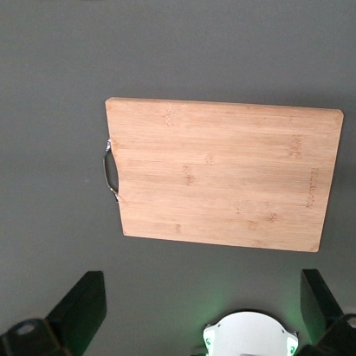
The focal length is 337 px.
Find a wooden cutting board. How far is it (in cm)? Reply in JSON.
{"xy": [222, 174], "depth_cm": 50.4}
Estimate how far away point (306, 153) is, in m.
0.475
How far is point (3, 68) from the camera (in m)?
0.479
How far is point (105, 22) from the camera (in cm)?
43.9
